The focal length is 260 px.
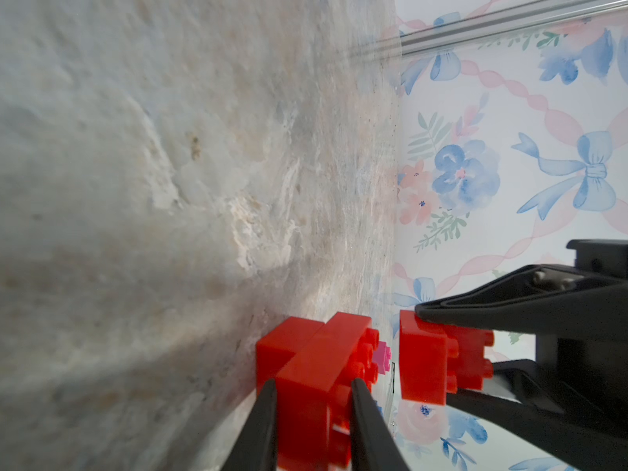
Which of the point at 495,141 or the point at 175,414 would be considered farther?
the point at 495,141

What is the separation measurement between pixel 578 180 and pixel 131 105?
0.725 meters

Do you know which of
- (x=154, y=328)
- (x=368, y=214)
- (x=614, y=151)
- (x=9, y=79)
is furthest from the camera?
(x=614, y=151)

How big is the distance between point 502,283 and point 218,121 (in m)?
0.160

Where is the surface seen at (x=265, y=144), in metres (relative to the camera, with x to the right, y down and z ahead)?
(-0.021, -0.036, 0.111)

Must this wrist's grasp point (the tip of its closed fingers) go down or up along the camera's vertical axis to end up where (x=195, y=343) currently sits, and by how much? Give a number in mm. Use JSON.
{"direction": "up", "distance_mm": 21}

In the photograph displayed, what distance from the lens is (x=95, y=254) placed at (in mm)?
55

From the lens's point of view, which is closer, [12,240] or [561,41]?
[12,240]

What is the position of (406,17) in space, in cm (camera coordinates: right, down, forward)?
(19.0, -41.9, 54.8)

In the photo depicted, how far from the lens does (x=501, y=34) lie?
0.554 meters

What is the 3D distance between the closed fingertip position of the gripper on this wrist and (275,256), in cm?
5.3

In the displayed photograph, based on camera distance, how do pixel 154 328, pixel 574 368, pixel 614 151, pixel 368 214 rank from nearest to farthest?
pixel 154 328, pixel 574 368, pixel 368 214, pixel 614 151

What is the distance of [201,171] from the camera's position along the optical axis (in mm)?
80

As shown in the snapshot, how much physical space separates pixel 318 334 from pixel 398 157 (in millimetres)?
572

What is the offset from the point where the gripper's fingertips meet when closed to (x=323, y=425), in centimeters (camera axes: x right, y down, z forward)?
(0.3, 0.1, -1.6)

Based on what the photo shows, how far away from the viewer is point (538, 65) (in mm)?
535

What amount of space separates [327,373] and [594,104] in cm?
73.1

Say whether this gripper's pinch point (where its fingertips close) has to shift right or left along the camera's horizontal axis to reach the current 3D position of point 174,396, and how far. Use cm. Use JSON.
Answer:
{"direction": "left", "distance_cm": 3.9}

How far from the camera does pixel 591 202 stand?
511 mm

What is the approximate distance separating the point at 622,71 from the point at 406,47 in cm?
39.4

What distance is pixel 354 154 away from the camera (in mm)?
243

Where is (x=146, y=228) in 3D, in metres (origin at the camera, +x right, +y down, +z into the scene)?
(-0.041, -0.002, 0.065)

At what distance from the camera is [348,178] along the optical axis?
229 millimetres

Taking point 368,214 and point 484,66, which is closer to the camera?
point 368,214

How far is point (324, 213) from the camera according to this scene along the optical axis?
17.8 centimetres

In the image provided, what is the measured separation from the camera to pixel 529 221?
54.5cm

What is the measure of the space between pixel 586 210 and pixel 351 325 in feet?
2.131
